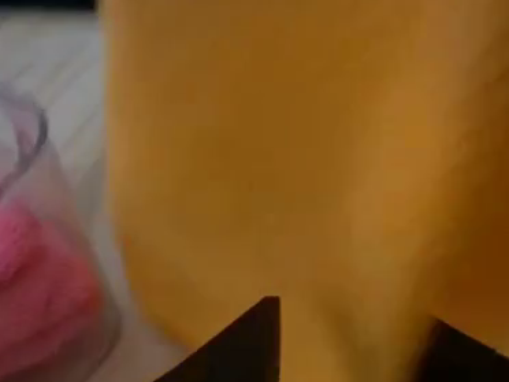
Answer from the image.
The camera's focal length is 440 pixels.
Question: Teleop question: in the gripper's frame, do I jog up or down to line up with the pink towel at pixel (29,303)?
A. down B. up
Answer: A

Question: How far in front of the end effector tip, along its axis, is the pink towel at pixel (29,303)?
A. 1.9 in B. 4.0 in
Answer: A

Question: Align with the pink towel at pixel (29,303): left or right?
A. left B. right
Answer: A

